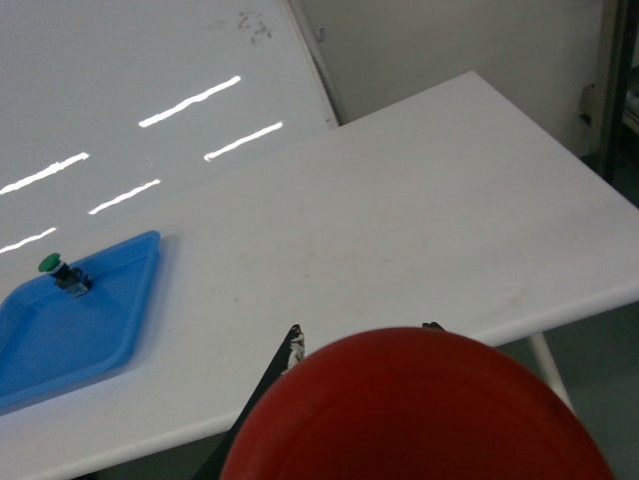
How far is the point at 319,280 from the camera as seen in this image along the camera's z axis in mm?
489

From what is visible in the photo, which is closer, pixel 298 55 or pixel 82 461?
pixel 82 461

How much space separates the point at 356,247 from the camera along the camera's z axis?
1.654 ft

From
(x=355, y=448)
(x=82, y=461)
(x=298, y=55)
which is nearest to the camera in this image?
(x=355, y=448)

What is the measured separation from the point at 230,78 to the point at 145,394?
0.54 metres

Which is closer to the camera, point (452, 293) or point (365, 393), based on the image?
point (365, 393)

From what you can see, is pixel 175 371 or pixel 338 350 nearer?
pixel 338 350

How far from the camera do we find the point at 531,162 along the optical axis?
0.49 meters

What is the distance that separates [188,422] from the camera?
1.366 feet

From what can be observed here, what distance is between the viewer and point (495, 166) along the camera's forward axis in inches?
20.11

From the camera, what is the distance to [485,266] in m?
0.41

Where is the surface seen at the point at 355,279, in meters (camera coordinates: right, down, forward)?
(0.030, 0.036, 0.467)

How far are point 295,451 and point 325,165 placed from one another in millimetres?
620

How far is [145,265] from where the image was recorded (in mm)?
594

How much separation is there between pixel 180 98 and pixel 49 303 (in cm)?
42.6

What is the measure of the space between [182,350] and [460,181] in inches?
16.08

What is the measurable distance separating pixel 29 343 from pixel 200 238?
31.0cm

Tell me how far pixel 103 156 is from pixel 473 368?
860 millimetres

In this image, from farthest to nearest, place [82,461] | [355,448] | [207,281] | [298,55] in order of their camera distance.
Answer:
[298,55] → [207,281] → [82,461] → [355,448]

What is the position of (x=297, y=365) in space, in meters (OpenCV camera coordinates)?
(-0.007, 0.023, 0.081)

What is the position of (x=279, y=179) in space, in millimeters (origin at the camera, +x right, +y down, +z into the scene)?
(-87, -118, 686)

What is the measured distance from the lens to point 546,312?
35.6cm

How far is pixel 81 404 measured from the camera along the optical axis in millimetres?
491
